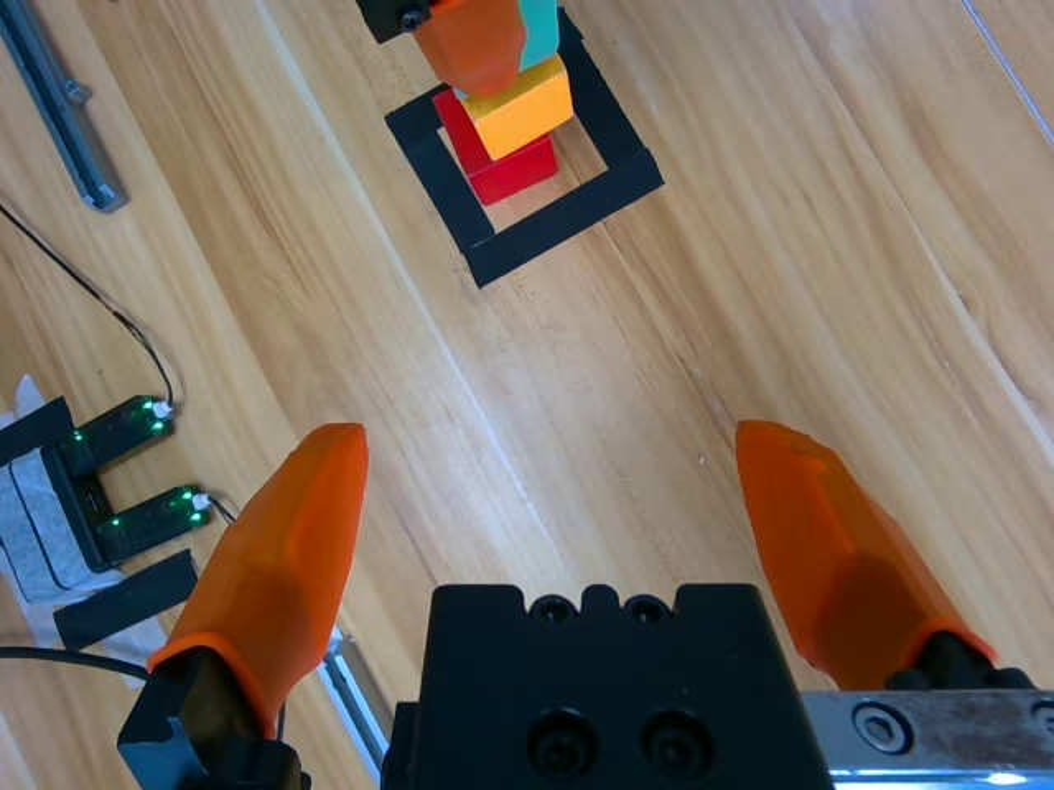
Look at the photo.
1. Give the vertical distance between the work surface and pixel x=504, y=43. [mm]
126 millimeters
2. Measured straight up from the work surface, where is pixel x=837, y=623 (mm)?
201 millimeters
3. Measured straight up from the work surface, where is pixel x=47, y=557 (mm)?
17 millimeters
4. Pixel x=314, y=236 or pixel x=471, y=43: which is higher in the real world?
Pixel x=471, y=43
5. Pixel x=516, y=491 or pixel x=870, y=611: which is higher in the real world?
Pixel x=870, y=611
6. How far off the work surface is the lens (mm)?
312 millimeters
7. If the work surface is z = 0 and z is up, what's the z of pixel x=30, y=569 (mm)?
18 millimeters
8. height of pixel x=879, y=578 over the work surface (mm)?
208 millimeters
